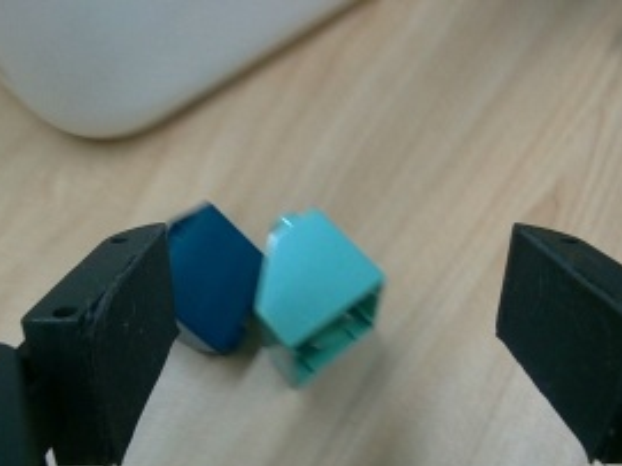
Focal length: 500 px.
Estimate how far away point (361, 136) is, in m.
0.193
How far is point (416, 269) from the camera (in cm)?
16.2
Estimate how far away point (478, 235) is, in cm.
16.8
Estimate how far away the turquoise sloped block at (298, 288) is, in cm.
13.1
